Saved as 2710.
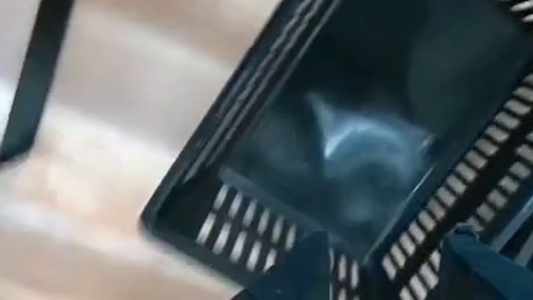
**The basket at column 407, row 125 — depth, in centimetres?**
About 20.3 cm.

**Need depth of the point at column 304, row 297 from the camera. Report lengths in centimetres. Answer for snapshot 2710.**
About 7.0 cm.

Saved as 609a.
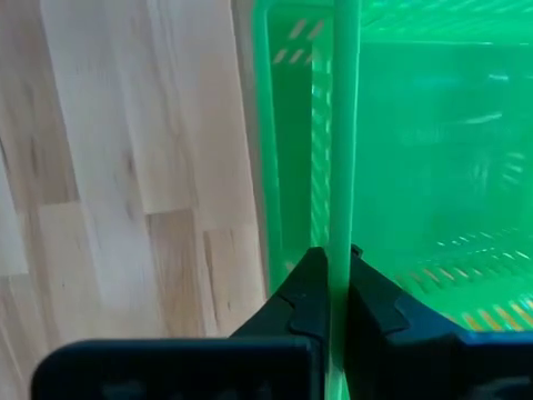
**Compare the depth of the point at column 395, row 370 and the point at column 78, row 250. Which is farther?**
The point at column 78, row 250.

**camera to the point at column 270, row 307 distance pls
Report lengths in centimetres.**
About 6.9 cm.

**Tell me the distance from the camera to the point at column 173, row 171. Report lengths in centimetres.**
About 30.2 cm.

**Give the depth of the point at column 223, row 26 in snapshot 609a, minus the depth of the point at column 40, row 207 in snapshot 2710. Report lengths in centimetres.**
7.6 cm.

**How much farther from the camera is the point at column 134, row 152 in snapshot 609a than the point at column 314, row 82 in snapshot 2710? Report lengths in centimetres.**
9.4 cm.

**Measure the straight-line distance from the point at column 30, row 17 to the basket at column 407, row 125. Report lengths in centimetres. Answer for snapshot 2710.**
About 15.9 cm.

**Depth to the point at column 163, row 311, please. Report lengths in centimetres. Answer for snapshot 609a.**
About 31.6 cm.

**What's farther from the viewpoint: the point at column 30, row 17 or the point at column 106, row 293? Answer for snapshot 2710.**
The point at column 106, row 293.

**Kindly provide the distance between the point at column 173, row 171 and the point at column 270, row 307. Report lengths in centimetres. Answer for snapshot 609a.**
About 25.0 cm.

